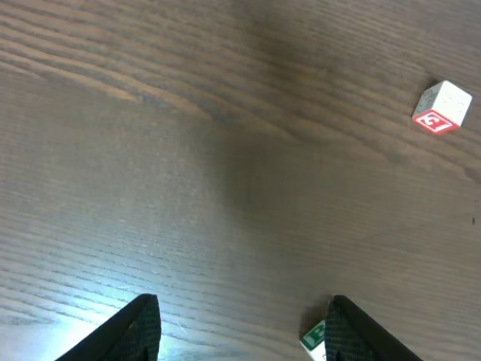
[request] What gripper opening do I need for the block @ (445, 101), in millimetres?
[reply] 40 mm
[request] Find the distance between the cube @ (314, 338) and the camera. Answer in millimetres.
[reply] 265 mm
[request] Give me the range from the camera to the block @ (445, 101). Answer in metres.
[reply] 0.287 m
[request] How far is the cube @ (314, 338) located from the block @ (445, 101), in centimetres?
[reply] 22.3 cm
